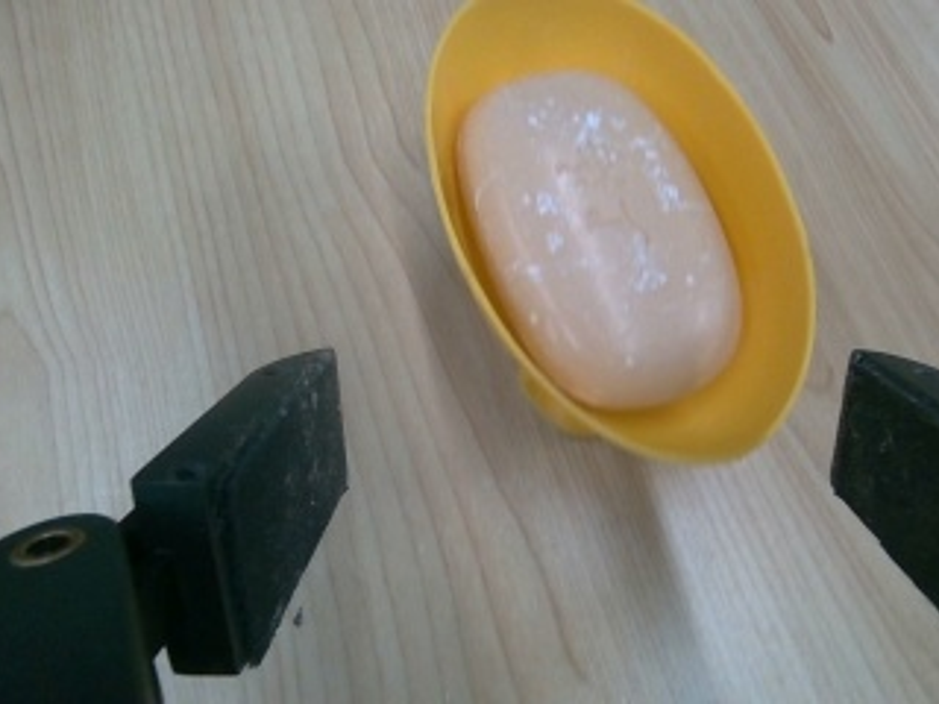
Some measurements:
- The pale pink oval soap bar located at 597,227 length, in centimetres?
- I'd put the pale pink oval soap bar located at 597,227 at 8.3 centimetres.
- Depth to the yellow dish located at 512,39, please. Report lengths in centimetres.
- About 16.1 centimetres from the camera.
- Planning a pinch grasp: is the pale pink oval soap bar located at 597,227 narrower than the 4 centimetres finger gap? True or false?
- false
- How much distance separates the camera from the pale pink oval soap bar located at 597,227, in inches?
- Roughly 5.5 inches.
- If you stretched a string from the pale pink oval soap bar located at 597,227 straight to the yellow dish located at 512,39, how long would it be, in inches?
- Around 2.3 inches, point to point.
